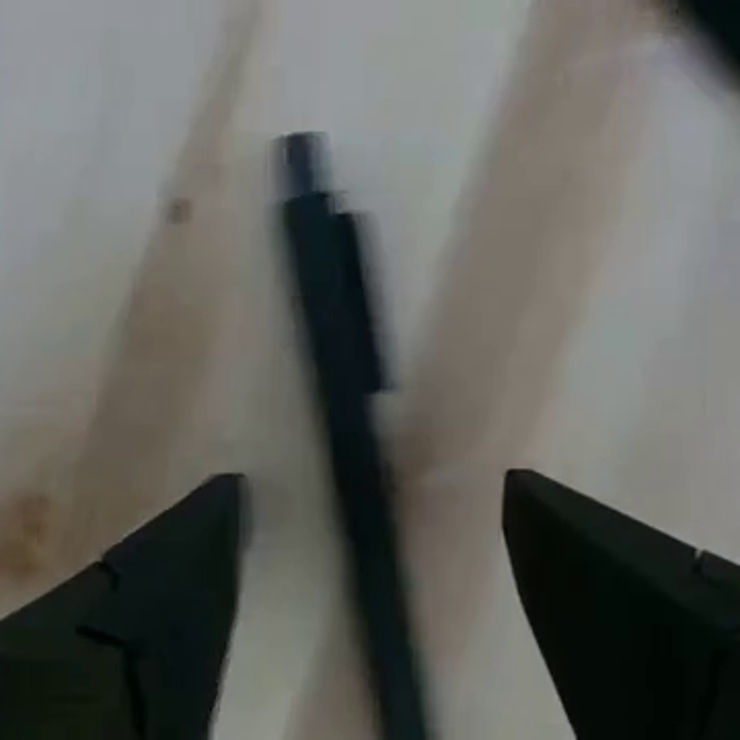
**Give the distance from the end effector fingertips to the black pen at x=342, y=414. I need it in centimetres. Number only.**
1.4

